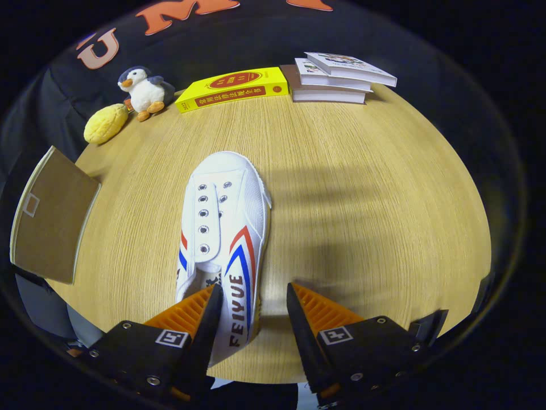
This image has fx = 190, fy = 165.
| distance from camera to the surface at (373, 188) | 21.8 cm |
| distance from camera to the shoe at (222, 227) | 15.7 cm |
| distance from camera to the surface at (377, 147) | 25.4 cm |
| distance from camera to the small square tag at (172, 338) | 5.5 cm |
| distance from camera to the surface at (410, 202) | 20.3 cm |
